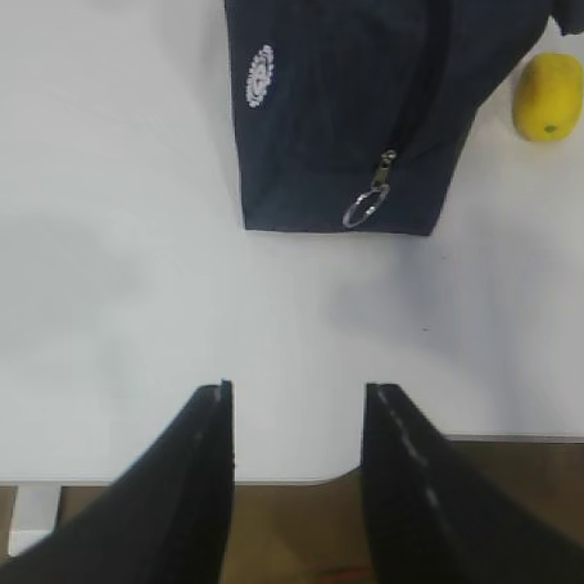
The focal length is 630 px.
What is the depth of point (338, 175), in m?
0.36
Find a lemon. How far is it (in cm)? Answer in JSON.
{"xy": [551, 95], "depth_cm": 45.4}
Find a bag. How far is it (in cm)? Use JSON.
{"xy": [352, 93], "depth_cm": 31.6}
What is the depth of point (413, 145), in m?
0.35
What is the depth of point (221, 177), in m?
0.45
